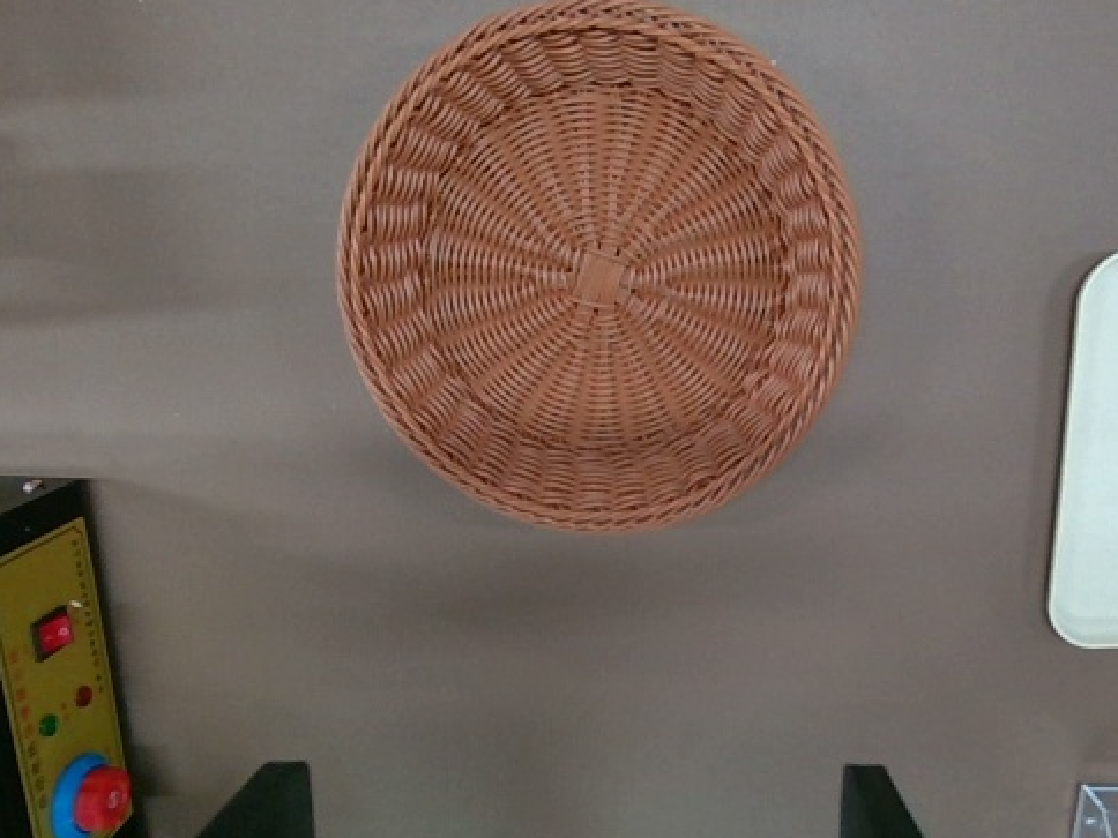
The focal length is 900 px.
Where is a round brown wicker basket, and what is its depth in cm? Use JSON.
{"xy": [601, 259], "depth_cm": 53.7}
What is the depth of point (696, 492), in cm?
53.7
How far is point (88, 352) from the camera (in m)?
0.568
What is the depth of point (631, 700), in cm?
63.3
